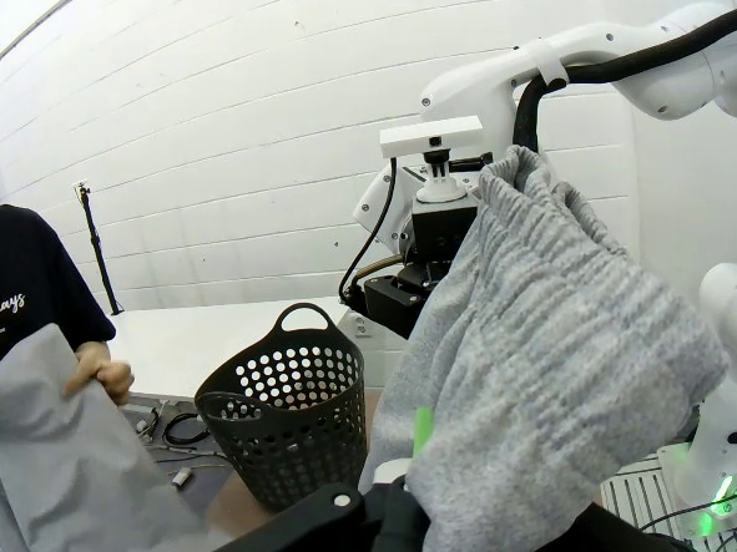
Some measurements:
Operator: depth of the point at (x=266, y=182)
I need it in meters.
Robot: 1.910 meters
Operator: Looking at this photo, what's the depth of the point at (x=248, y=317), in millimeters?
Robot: 1398 millimeters
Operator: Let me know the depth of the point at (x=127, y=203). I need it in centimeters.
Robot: 212.3 centimeters
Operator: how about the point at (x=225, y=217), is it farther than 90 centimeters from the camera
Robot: yes
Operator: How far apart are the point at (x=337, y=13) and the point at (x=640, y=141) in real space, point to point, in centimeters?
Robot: 134.3 centimeters
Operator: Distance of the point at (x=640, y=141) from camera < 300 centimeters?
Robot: yes
